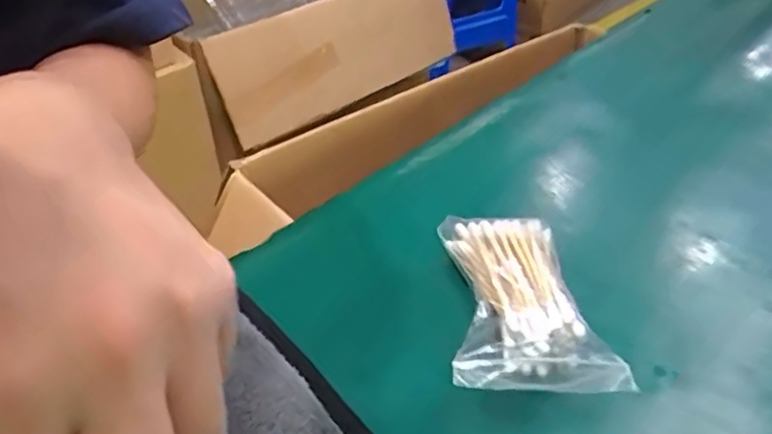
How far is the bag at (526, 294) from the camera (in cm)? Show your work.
Opposite edges: (451, 373), (632, 373)
True size ≈ 7.2 cm
Apparent size = 632 - 451 = 181 px
Focal length ≈ 610 px
Depth = focal length * true size / apparent size = 610 * 7.2 / 181 = 24.3 cm
